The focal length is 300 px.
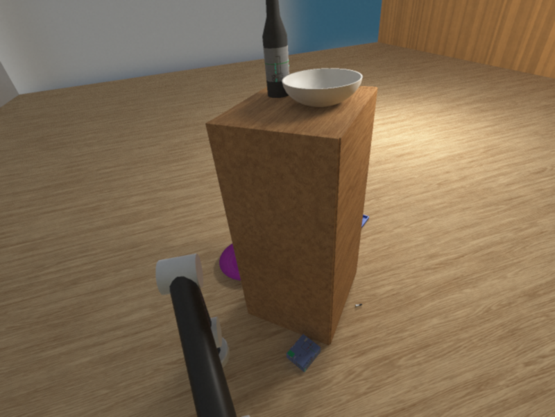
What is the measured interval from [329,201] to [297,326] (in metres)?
0.536

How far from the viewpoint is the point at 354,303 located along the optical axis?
108.7 centimetres

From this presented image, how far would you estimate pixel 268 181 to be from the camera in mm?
682

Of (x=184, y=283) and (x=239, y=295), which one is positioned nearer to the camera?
(x=184, y=283)

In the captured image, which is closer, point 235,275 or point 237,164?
point 237,164

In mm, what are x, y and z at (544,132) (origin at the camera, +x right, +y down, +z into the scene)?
(1819, -517, 2048)

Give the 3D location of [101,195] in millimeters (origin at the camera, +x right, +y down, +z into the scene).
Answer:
(-1070, -78, 1832)

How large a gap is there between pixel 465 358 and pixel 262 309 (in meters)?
0.637

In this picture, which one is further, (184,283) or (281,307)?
(281,307)

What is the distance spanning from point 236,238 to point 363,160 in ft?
1.364

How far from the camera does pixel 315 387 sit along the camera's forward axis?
0.871 m

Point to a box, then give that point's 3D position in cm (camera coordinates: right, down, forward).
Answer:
[303,352], at (8.0, 44.4, 92.8)

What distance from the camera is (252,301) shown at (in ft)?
3.371

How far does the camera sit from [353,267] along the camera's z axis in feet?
3.562

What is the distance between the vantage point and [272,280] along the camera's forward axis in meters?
0.899

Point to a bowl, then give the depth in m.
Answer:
(322,81), 0.774 m

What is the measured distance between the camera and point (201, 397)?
0.544m

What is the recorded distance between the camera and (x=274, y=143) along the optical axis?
0.617m

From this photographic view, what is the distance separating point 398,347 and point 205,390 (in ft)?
2.159
